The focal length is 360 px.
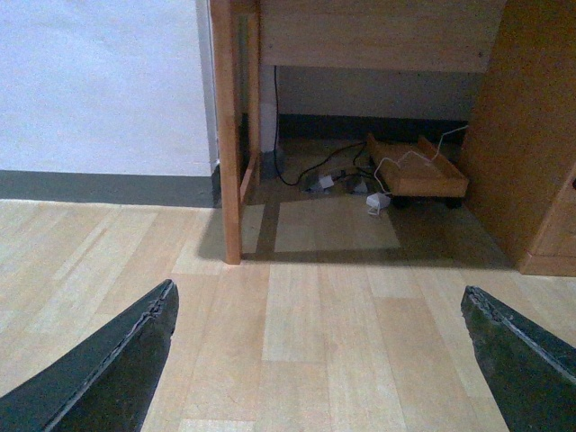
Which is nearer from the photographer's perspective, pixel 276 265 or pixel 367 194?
pixel 276 265

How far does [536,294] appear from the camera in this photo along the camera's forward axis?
865 millimetres

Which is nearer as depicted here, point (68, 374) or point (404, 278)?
point (68, 374)

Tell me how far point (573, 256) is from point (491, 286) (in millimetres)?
213

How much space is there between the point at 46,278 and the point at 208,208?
495mm

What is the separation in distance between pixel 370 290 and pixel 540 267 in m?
0.451

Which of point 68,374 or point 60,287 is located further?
point 60,287

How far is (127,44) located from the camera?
101.9 centimetres

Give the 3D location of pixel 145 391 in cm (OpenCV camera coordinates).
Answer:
(-3.3, 4.0, 8.3)

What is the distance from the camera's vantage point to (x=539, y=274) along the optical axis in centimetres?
91.8

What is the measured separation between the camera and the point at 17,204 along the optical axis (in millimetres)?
1195

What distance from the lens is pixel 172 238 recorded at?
104.1 cm

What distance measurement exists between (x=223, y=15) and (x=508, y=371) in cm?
70.0

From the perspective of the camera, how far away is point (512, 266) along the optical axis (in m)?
0.953

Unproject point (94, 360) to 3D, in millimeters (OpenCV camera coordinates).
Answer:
(-37, 27, 68)

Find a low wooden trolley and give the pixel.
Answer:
(416,168)

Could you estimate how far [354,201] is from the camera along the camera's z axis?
1241 millimetres

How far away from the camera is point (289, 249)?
3.254 ft
